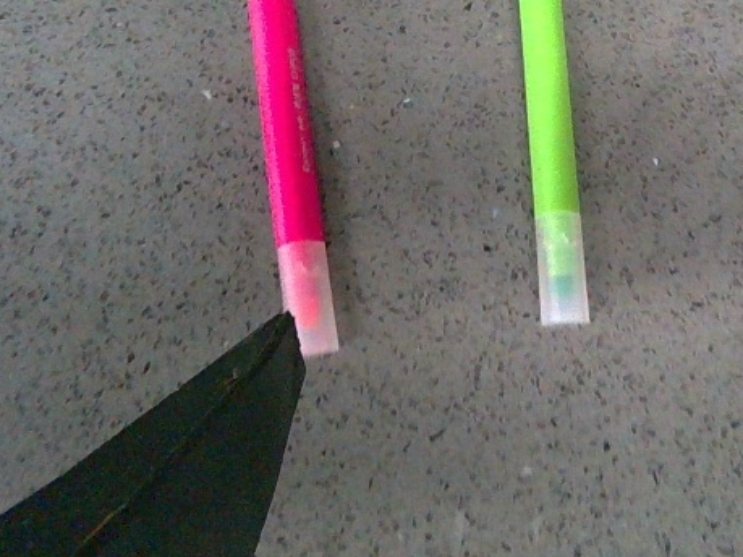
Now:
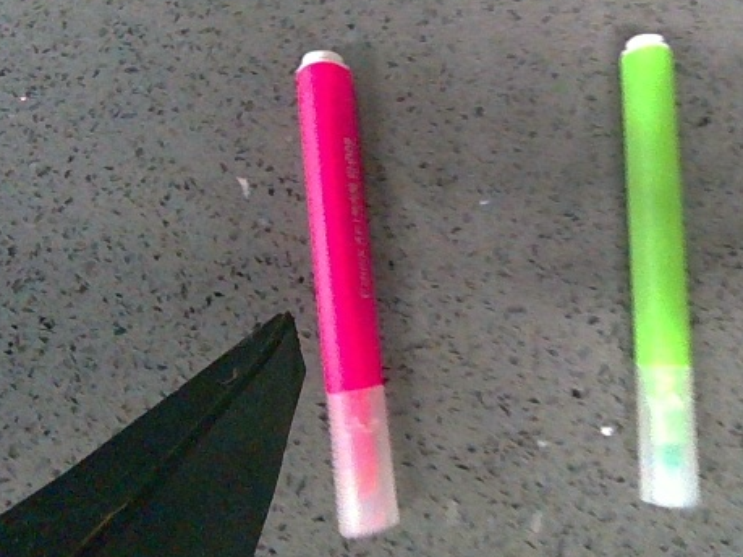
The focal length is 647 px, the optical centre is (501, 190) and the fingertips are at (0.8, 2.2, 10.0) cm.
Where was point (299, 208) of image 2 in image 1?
[253, 111]
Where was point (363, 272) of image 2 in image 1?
[305, 149]
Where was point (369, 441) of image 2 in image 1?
[312, 283]
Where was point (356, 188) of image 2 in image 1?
[299, 87]
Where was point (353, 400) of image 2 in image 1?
[298, 249]
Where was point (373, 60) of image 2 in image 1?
out of view
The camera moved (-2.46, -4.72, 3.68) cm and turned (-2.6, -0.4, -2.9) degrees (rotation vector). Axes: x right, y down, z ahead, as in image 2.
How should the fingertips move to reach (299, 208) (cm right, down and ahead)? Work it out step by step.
In image 1: (253, 111)
Lens distortion: small
Without the rotation = (253, 111) rotated by (2.6, 0.4, 2.9) degrees = (262, 69)
Shift in y = 69 − 208 = -139 px
Pixels from centre = 69 − 190 = -121 px
Depth = (focal length × move down − pixels from centre × move ahead) ÷ shift = (647 × (-4.72) − (-121) × 3.68) ÷ (-139) = (-3053.84 − (-445.28)) ÷ (-139) = -2608.56 ÷ (-139) = 18.8 cm
Right of the camera = (x − centre x) × depth ÷ focal length = (299 − 501) × 18.8 ÷ 647 = -5.9 cm
Down from the camera = (y − centre y) × depth ÷ focal length = (208 − 190) × 18.8 ÷ 647 = 0.5 cm
Offset = (right, down, depth) − fingertips = (-5.9, 0.5, 18.8) − (0.8, 2.2, 10.0) = (-6.7, -1.7, 8.8) cm
Between the fingers? no
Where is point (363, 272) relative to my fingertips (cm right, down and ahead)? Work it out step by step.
In image 1: (305, 149)
Lens distortion: small
Without the rotation = (305, 149) rotated by (2.6, 0.4, 2.9) degrees = (312, 110)
Shift in y = 110 − 272 = -162 px
Pixels from centre = 110 − 190 = -80 px
Depth = (focal length × move down − pixels from centre × move ahead) ÷ shift = (647 × (-4.72) − (-80) × 3.68) ÷ (-162) = (-3053.84 − (-294.4)) ÷ (-162) = -2759.44 ÷ (-162) = 17.0 cm
Right of the camera = (x − centre x) × depth ÷ focal length = (363 − 501) × 17.0 ÷ 647 = -3.6 cm
Down from the camera = (y − centre y) × depth ÷ focal length = (272 − 190) × 17.0 ÷ 647 = 2.2 cm
Offset = (right, down, depth) − fingertips = (-3.6, 2.2, 17.0) − (0.8, 2.2, 10.0) = (-4.4, 0.0, 7.0) cm
Between the fingers? no
